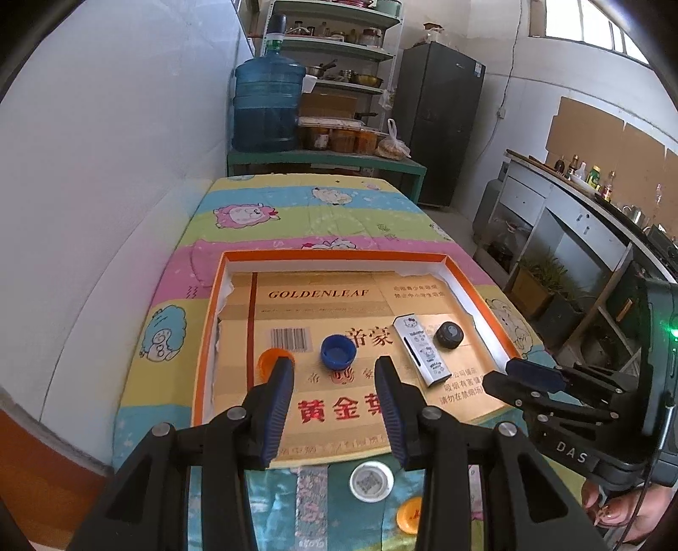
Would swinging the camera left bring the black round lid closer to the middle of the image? No.
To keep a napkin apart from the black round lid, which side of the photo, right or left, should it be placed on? Left.
